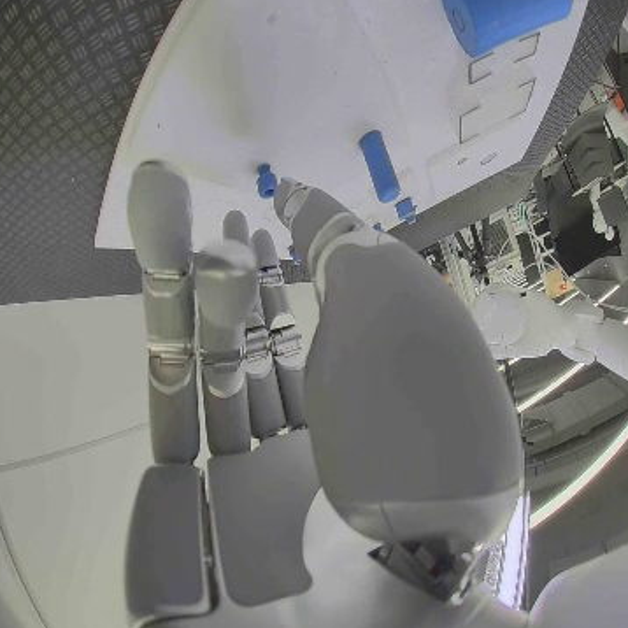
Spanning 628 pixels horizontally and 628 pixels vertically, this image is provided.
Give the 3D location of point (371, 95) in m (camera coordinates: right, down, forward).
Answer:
(0.036, -0.113, 0.124)

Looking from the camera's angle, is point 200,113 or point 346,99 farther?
point 346,99

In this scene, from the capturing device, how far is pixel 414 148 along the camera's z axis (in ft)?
0.606

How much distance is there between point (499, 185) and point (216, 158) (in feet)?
1.669

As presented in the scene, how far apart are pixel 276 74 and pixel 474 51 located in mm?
103

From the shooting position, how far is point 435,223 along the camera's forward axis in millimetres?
463

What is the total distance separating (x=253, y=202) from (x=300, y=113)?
0.268 ft

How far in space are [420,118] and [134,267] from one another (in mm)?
313

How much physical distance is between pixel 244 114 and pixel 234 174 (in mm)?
44

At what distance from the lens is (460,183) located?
0.921ft

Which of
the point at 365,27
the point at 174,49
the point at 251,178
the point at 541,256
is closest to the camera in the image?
the point at 174,49

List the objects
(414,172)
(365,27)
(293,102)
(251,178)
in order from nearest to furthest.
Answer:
(365,27)
(293,102)
(251,178)
(414,172)

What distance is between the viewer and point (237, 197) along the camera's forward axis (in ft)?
0.564

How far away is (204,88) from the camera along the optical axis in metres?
0.083

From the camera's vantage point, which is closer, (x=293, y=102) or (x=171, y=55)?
(x=171, y=55)

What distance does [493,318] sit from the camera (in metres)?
0.350

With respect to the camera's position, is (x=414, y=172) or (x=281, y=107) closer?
(x=281, y=107)

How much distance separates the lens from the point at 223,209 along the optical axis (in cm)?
18.0

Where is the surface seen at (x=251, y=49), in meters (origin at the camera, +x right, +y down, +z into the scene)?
(-0.029, -0.092, 0.076)

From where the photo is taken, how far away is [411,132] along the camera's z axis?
0.164 m

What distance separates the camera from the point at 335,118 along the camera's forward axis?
0.441ft

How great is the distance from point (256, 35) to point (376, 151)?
0.319 feet

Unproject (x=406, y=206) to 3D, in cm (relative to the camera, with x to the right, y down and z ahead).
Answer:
(11.3, -10.5, 26.3)
